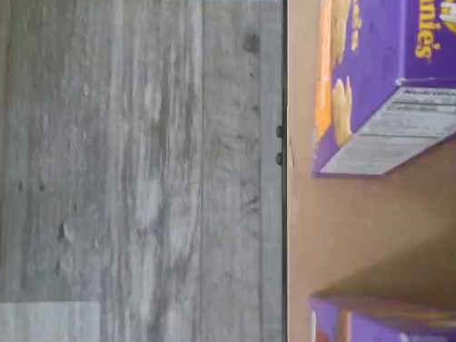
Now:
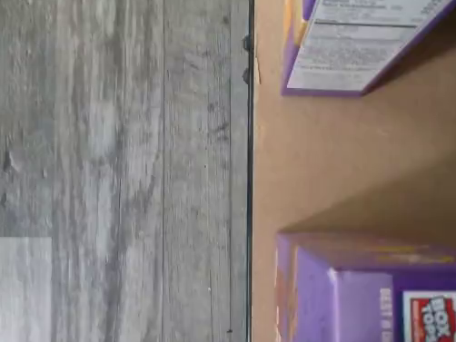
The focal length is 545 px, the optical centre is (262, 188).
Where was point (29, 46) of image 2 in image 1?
[84, 131]
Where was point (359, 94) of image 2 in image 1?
[379, 177]
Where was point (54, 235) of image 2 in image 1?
[102, 299]
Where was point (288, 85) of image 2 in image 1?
[321, 170]
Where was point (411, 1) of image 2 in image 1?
[438, 124]
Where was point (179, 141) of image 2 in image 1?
[215, 214]
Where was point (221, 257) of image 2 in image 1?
[252, 318]
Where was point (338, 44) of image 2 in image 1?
[372, 146]
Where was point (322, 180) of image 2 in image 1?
[348, 250]
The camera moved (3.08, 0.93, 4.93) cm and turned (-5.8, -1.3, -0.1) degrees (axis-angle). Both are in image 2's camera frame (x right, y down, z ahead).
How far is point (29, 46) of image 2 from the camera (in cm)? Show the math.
Same point in image 1: (84, 131)
Lens distortion: small
With the camera's turn undone = (84, 131) rotated by (5.8, 1.3, 0.1) degrees = (95, 75)
Disparity in x = 95 - 29 = 66 px
Pixels from centre = 95 - 262 = -167 px
Depth = (focal length * move right - pixels from centre * move ahead) / disparity = (545 * 3.08 - (-167) * 4.93) / 66 = (1678.6 - (-823.31)) / 66 = 2501.91 / 66 = 37.9 cm
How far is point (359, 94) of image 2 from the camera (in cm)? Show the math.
Same point in image 1: (379, 177)
Lens distortion: small
With the camera's turn undone = (379, 177) rotated by (5.8, 1.3, 0.1) degrees = (393, 122)
Disparity in x = 393 - 359 = 34 px
Pixels from centre = 393 - 262 = 131 px
Depth = (focal length * move right - pixels from centre * move ahead) / disparity = (545 * 3.08 - 131 * 4.93) / 34 = (1678.6 - 645.83) / 34 = 1032.77 / 34 = 30.4 cm
